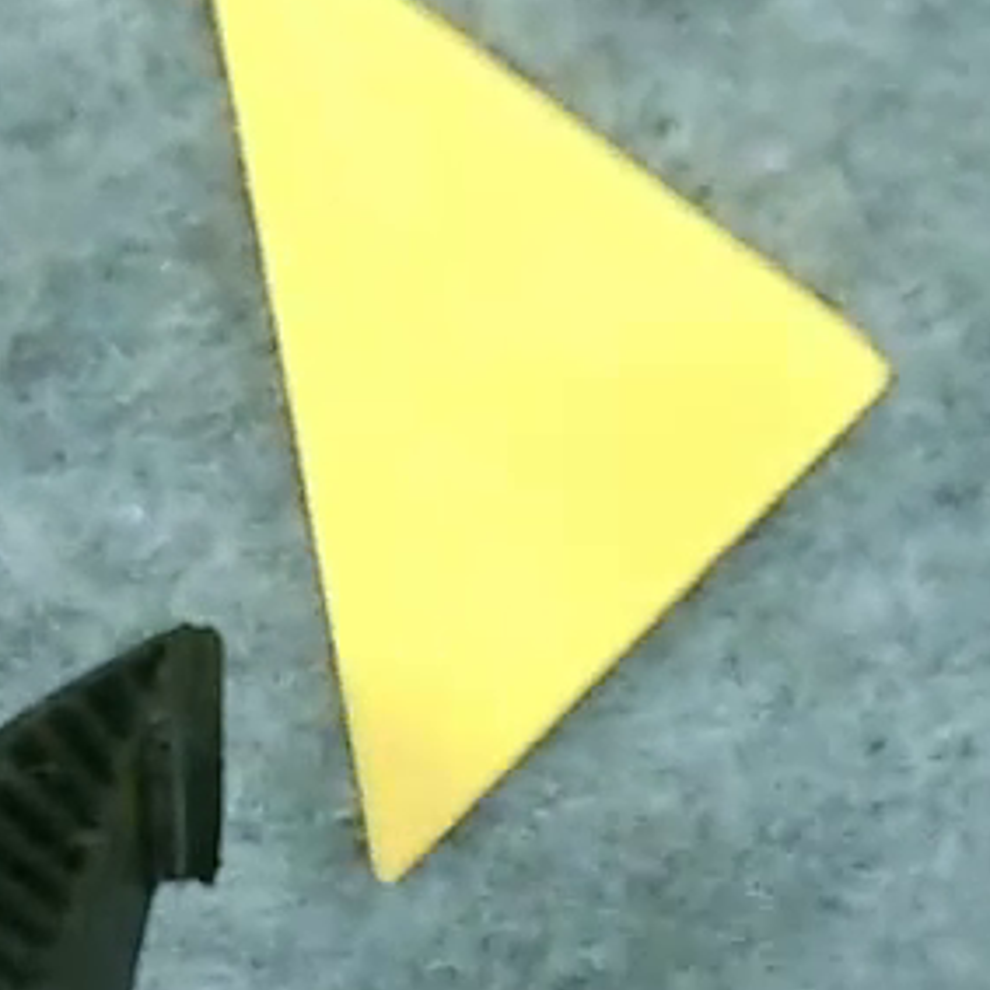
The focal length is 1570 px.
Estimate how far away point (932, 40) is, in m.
0.122
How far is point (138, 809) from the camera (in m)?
0.108
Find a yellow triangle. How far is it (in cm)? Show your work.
Location: (550, 386)
Edges: (285, 370), (783, 278)
Span in the image = sqrt((783 - 285)^2 + (370 - 278)^2) = 506 px
Physical span: about 4.1 cm
Depth = focal length * physical span / span in the image = 1570 * 4.1 / 506 = 12.7 cm
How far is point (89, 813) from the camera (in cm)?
10.3
